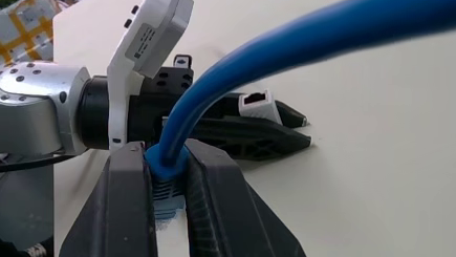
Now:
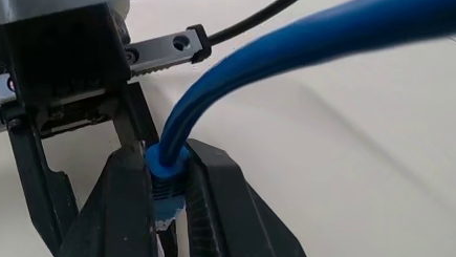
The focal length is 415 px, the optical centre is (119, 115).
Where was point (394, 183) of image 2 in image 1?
out of view
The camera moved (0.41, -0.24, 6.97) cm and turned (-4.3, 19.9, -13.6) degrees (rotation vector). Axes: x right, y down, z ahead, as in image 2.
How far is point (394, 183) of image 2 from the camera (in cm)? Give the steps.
In image 1: out of view, so can't triangulate
Depth ~ 18.3 cm
